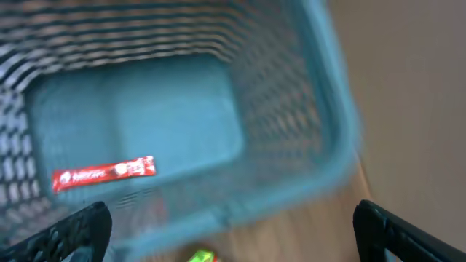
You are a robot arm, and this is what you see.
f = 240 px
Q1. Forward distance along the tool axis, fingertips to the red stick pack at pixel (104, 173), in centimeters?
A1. 25.2 cm along the approach axis.

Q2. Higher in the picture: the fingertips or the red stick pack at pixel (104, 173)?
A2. In the picture, the red stick pack at pixel (104, 173) appears higher than the fingertips.

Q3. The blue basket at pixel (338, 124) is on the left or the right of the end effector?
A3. Hmm, right.

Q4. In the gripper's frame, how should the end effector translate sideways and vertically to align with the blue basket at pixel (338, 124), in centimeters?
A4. To line the gripper up with the blue basket at pixel (338, 124) in its own frame, it should move 12.1 cm to the right and 4.0 cm down.

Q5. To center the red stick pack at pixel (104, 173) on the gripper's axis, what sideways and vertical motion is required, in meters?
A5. It's 0.217 m to the left and 0.165 m down.

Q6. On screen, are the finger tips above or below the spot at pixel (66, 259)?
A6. In the 2D image, the finger tips are above the spot at pixel (66, 259).

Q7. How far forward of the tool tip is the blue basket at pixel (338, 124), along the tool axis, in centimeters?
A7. Around 17.5 cm to go.

